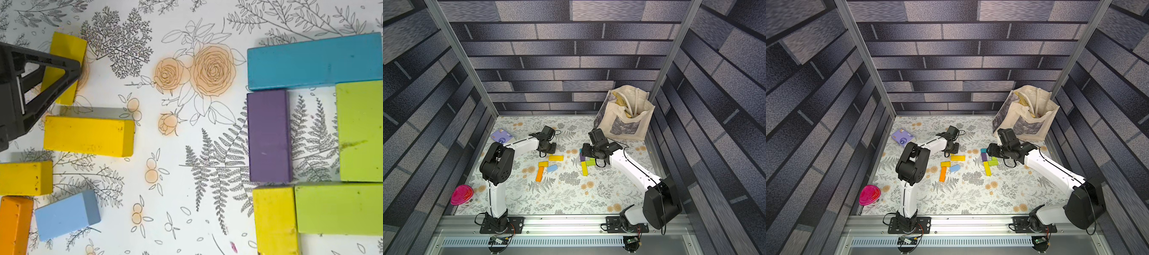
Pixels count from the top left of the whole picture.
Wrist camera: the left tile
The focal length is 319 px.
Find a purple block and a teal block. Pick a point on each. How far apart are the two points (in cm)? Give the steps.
Purple block: pixel (268, 136), depth ≈ 22.7 cm
Teal block: pixel (314, 62), depth ≈ 21.9 cm
Offset across the image ≈ 5.7 cm
Depth offset = 22.7 - 21.9 = 0.8 cm
Distance = sqrt(offset across the image^2 + depth offset^2) = sqrt(5.7^2 + 0.8^2) = 5.8 cm
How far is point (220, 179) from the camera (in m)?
0.253
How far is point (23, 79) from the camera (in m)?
0.271
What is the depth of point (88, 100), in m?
0.305
